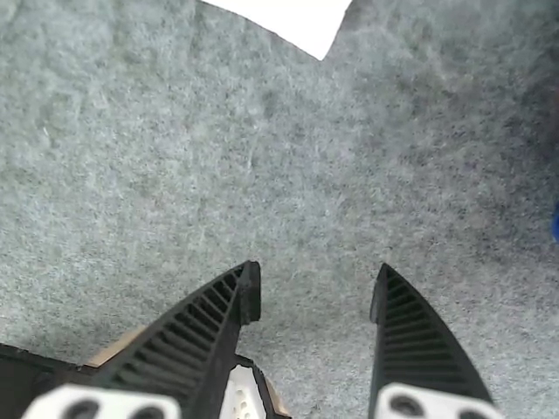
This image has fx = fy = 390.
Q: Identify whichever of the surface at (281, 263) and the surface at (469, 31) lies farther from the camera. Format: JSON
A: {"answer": "surface at (281, 263)"}
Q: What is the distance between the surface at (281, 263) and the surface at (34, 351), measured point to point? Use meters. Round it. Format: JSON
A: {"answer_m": 0.18}
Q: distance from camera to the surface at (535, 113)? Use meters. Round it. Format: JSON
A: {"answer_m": 0.17}
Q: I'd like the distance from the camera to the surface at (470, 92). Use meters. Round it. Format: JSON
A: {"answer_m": 0.17}
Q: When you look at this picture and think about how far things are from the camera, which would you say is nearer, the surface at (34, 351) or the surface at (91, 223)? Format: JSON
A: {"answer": "surface at (91, 223)"}
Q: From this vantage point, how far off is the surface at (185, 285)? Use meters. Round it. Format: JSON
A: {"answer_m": 0.22}
